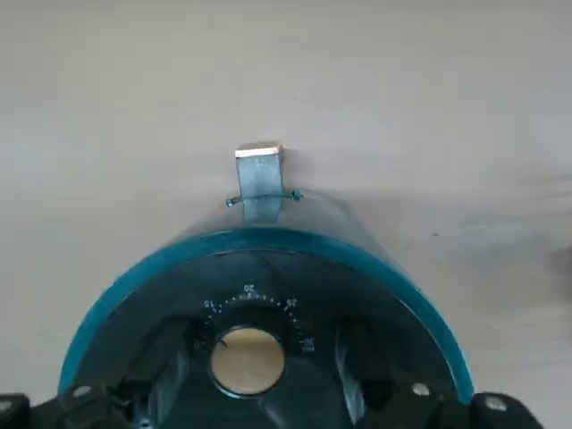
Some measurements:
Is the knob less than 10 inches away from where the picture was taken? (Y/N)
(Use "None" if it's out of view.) Y
